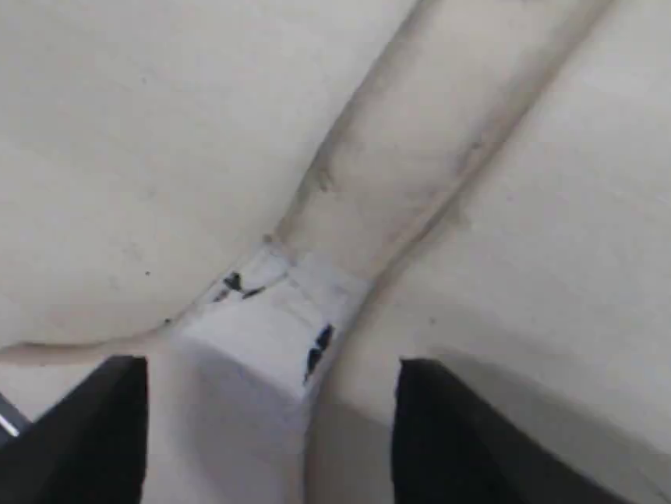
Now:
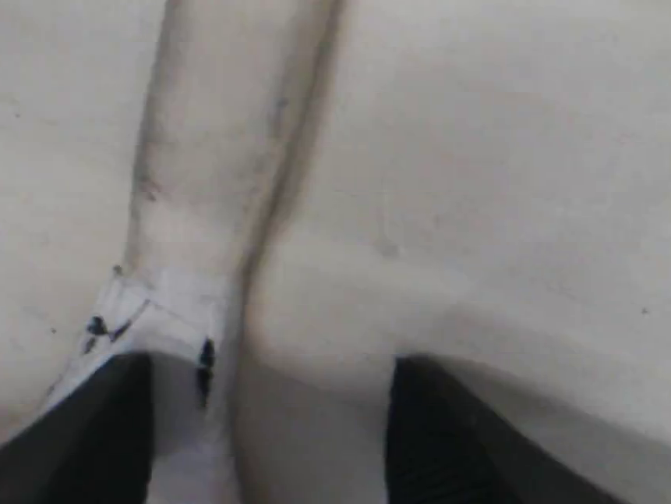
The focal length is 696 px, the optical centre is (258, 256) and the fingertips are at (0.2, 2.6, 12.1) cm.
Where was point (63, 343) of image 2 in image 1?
[158, 287]
